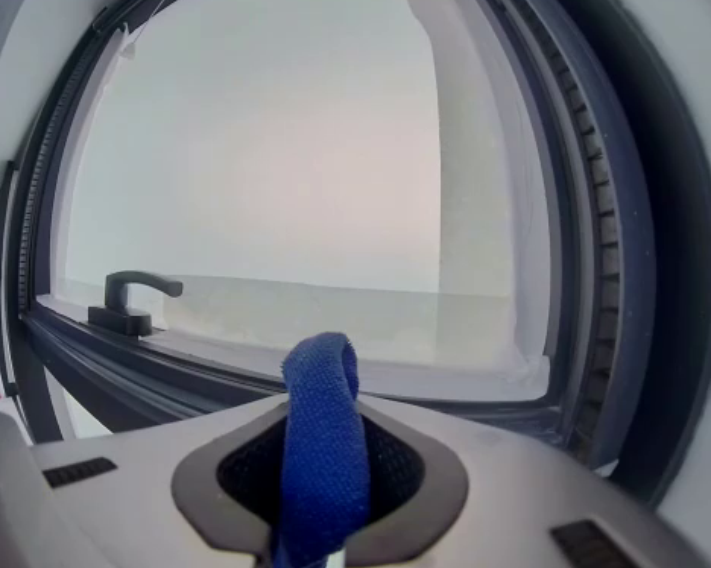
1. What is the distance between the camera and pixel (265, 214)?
Pixel (265, 214) appears at a camera distance of 0.171 metres.
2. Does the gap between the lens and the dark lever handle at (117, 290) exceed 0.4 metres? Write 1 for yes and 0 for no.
0
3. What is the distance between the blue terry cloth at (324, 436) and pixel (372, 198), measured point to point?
A straight line from the blue terry cloth at (324, 436) to pixel (372, 198) would be 0.147 metres long.
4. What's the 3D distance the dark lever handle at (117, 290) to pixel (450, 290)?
The segment joining the dark lever handle at (117, 290) and pixel (450, 290) has a length of 0.315 metres.
